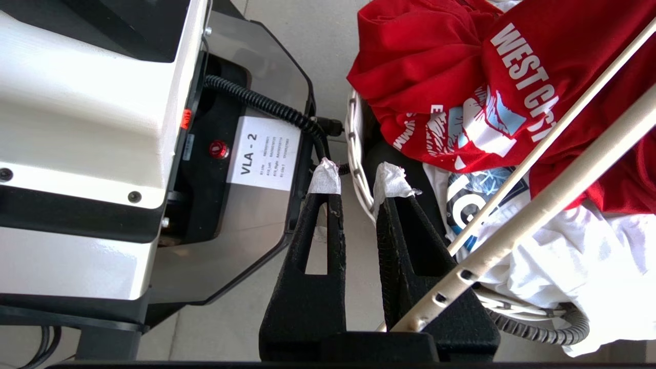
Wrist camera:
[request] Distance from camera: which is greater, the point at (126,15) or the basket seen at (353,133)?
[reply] basket seen at (353,133)
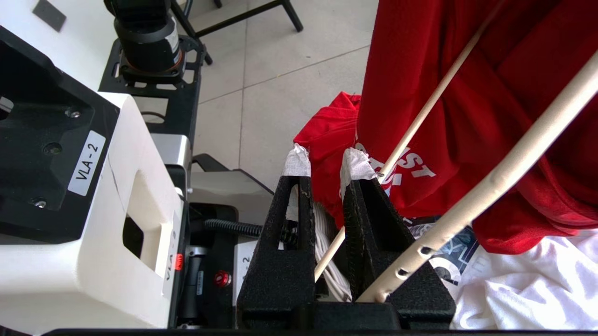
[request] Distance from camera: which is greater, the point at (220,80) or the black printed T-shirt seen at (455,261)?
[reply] point at (220,80)
